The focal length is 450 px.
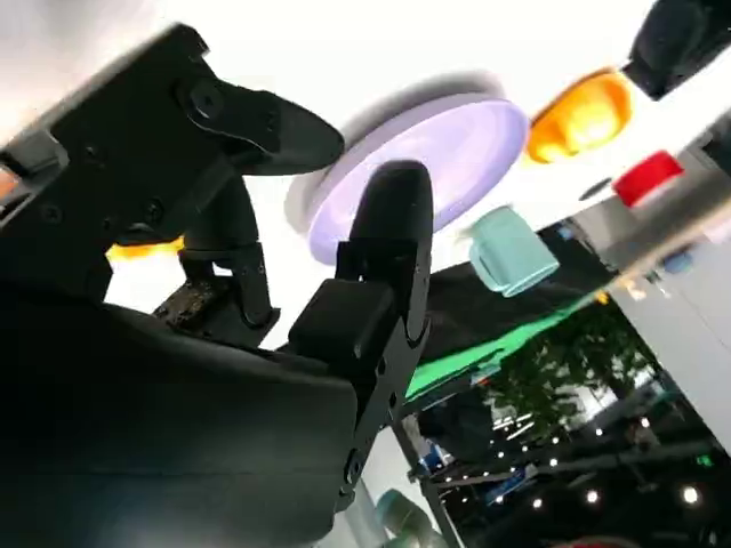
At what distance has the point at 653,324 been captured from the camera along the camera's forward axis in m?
2.365

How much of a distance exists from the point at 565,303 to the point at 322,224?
96.9 cm

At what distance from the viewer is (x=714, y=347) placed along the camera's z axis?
2.137 metres

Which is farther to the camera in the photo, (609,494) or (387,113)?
(609,494)

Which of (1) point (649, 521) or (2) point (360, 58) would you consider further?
(1) point (649, 521)

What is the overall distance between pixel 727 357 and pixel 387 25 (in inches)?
101.93

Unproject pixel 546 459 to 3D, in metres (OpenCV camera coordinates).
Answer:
(1.733, 1.739, 4.262)

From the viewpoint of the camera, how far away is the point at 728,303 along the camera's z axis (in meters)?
1.983

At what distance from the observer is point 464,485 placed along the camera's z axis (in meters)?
4.717

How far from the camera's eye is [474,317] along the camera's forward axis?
3.331 feet

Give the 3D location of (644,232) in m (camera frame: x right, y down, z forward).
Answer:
(1.181, -0.197, 1.879)

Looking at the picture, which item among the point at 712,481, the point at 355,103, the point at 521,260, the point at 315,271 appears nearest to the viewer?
the point at 355,103

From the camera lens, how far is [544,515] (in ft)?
14.113

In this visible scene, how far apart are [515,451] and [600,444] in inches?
30.73

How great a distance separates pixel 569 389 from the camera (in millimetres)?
3663

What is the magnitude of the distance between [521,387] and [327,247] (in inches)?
154.39

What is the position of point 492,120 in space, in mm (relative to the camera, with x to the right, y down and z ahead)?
(95, -118, 333)

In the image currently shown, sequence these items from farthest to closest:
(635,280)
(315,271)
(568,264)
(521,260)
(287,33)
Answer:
(635,280) > (568,264) > (521,260) > (315,271) > (287,33)

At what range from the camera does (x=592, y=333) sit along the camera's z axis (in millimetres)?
3468

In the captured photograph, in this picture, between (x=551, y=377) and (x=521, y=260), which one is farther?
(x=551, y=377)

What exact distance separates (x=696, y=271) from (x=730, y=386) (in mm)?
619

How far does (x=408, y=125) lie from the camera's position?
0.265 m

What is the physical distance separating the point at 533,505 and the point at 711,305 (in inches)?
122.77
